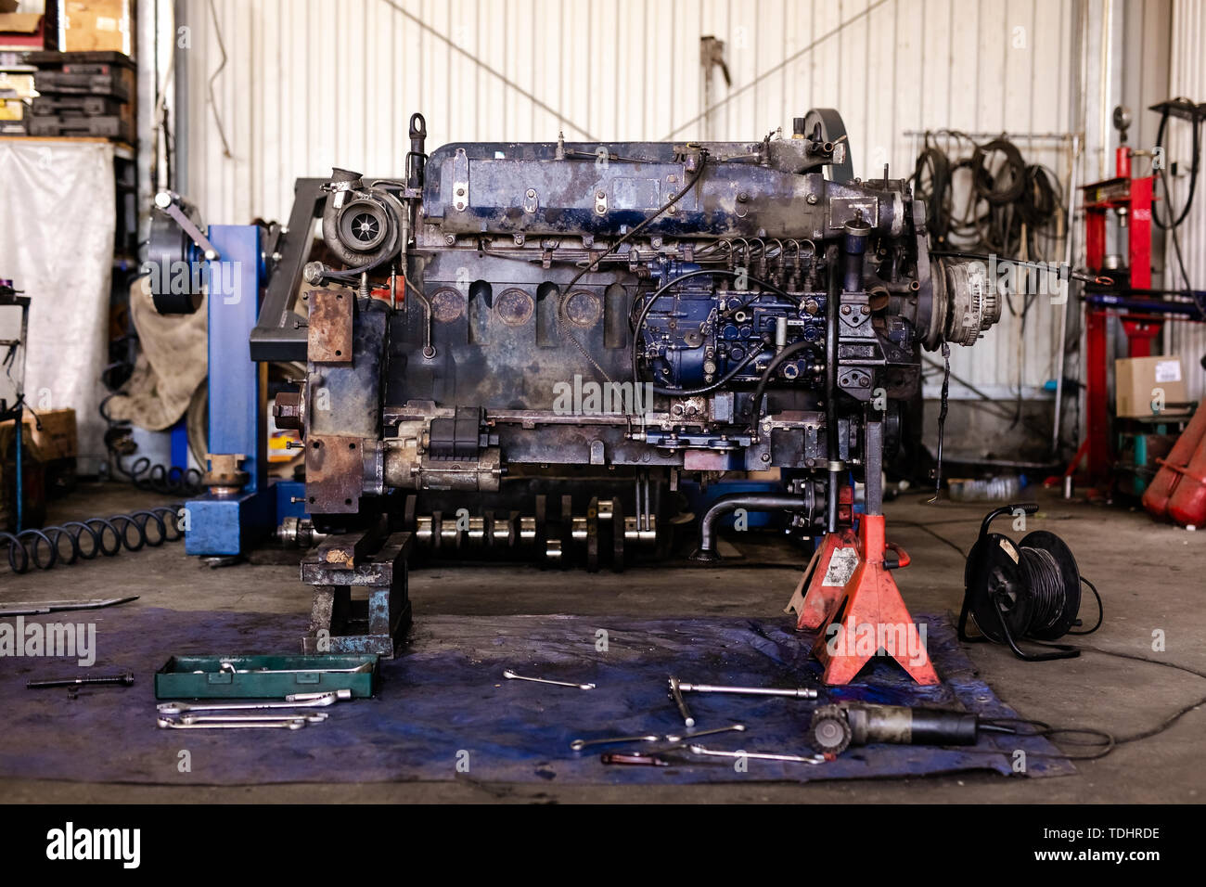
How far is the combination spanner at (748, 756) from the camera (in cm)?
249.4
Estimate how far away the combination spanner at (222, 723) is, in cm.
267.4
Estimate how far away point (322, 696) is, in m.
2.84
